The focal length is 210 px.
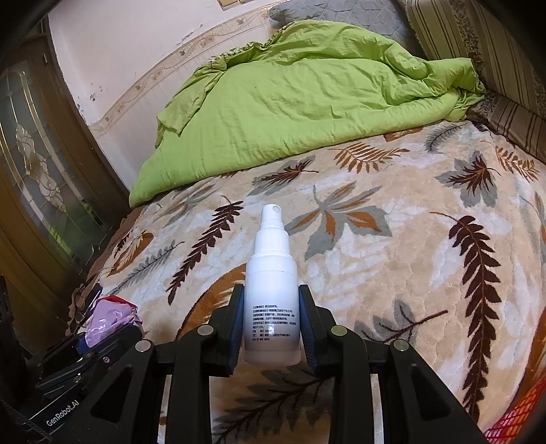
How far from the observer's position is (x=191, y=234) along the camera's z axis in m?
0.368

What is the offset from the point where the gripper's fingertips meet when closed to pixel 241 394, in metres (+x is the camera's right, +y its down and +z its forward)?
(-0.026, 0.102, 0.015)

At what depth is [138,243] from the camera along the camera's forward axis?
0.449m

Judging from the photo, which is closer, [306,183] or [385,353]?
[385,353]

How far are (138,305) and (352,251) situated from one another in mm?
333

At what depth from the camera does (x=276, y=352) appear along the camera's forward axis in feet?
0.298

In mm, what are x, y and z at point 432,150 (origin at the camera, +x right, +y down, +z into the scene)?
(325, -171, 299)

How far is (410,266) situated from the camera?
0.173 m

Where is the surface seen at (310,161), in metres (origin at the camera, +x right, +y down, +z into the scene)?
(0.091, -0.164, 0.437)

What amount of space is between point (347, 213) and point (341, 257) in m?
0.079

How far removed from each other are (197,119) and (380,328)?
0.688 metres

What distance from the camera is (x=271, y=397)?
13.6 centimetres

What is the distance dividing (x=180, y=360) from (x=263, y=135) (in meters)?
0.536

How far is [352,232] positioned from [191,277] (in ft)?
0.763

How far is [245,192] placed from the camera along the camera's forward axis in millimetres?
437

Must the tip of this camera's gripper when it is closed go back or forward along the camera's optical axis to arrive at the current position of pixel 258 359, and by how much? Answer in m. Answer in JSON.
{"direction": "back", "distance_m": 0.038}

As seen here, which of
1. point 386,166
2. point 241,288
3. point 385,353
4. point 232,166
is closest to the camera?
point 385,353

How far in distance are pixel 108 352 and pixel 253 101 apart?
0.645 m

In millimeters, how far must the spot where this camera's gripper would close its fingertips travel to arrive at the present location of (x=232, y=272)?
151

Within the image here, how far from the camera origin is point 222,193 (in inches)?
17.62

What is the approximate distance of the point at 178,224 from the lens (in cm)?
44.9

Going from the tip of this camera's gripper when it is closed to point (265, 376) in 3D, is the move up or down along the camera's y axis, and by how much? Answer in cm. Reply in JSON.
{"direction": "down", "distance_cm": 8.4}

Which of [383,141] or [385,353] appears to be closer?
[385,353]

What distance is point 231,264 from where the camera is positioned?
285 mm

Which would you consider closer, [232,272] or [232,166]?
[232,272]

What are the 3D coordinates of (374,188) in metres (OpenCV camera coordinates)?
(0.160, -0.073, 0.286)

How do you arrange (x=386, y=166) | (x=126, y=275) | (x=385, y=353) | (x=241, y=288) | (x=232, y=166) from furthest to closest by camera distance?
1. (x=232, y=166)
2. (x=126, y=275)
3. (x=386, y=166)
4. (x=241, y=288)
5. (x=385, y=353)
